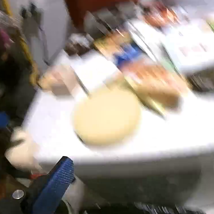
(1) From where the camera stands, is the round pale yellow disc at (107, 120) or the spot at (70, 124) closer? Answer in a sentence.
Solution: Measured from the camera, the closer of the round pale yellow disc at (107, 120) and the spot at (70, 124) is the round pale yellow disc at (107, 120).
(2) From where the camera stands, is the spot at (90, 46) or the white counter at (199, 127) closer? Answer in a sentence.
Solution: Measured from the camera, the closer of the spot at (90, 46) and the white counter at (199, 127) is the white counter at (199, 127).
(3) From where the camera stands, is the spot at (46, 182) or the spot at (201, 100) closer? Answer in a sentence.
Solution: Measured from the camera, the closer of the spot at (46, 182) and the spot at (201, 100) is the spot at (46, 182).
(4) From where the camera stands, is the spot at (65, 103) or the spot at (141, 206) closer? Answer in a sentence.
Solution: Measured from the camera, the closer of the spot at (65, 103) and the spot at (141, 206) is the spot at (65, 103).
